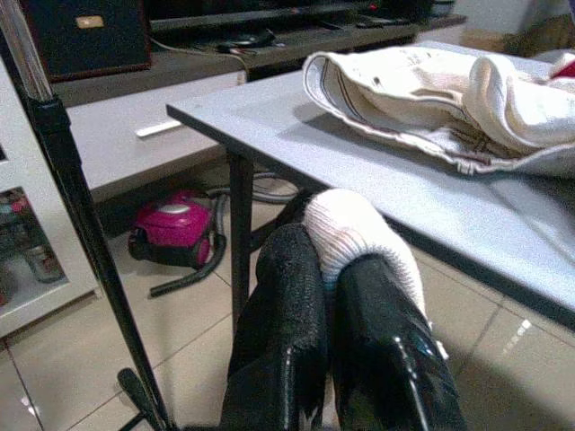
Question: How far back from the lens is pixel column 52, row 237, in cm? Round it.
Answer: 88cm

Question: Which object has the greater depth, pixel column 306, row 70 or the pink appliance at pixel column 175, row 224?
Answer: The pink appliance at pixel column 175, row 224

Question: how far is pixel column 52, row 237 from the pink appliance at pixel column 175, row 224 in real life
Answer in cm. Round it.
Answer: 33cm

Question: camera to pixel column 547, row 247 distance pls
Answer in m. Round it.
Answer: 0.24m

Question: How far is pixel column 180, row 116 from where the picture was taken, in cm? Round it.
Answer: 42cm

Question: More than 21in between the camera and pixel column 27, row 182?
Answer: Yes

